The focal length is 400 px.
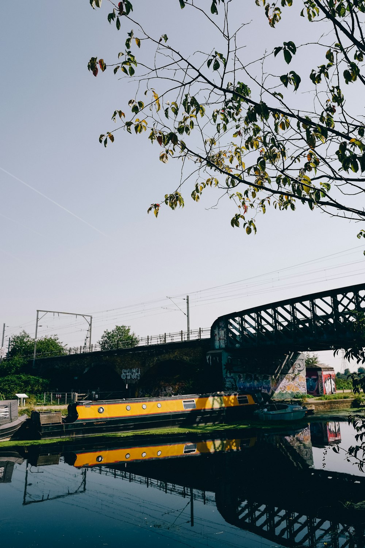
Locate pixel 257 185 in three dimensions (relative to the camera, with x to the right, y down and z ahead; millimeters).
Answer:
(981, -1163, 5207)

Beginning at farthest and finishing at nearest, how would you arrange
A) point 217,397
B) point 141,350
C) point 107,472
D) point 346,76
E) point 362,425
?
1. point 141,350
2. point 217,397
3. point 107,472
4. point 362,425
5. point 346,76

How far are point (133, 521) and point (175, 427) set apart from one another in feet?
49.2

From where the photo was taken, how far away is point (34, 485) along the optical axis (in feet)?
41.3

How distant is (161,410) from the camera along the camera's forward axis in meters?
24.4

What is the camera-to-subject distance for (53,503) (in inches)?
428

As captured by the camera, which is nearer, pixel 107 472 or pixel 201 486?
pixel 201 486

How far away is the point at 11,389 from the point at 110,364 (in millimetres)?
12723

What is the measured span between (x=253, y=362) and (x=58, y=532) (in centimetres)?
2502

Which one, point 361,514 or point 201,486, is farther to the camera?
point 201,486

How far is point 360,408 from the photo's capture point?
6.56 metres

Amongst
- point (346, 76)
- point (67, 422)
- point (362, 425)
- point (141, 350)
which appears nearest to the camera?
point (346, 76)

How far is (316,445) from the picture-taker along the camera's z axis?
18.6 metres

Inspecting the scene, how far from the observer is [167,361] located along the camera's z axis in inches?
1454

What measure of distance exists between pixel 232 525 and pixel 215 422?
17214 millimetres

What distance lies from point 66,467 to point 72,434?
645cm

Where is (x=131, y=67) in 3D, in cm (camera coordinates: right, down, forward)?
(-63, -252, 483)

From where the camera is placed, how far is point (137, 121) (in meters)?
5.44

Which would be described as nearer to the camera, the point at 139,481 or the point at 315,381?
the point at 139,481

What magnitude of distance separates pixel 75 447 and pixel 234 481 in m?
10.3

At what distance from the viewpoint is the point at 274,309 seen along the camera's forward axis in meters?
29.8

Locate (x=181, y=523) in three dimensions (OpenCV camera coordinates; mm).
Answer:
(-21, 5805, 9234)

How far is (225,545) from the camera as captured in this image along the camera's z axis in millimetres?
7957
